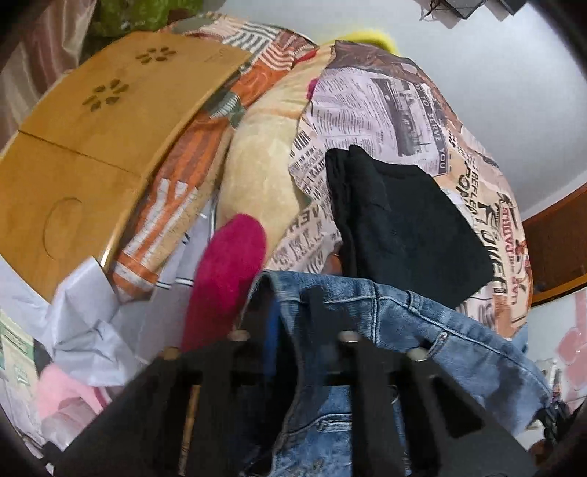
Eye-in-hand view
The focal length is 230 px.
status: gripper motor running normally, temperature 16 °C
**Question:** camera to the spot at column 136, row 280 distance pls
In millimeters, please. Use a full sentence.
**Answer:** Seen from the camera, the spot at column 136, row 280 lies at a depth of 199 mm.

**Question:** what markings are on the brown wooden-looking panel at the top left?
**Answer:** it has small dark marks that look like paw prints.

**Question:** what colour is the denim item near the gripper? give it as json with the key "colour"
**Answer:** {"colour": "blue"}

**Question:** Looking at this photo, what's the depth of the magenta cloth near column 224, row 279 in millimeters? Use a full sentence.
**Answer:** Seen from the camera, the magenta cloth near column 224, row 279 lies at a depth of 150 mm.

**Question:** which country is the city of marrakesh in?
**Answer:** morocco

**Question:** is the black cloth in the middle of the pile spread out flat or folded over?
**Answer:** the black cloth is folded over.

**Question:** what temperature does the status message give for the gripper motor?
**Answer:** 16 °c

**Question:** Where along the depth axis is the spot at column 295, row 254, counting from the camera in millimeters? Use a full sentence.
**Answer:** The estimated depth of the spot at column 295, row 254 from the camera is 175 mm.

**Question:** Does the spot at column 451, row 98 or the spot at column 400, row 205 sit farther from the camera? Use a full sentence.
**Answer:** Ranking the spot at column 451, row 98 and the spot at column 400, row 205 by depth, the farther comes out as the spot at column 451, row 98.

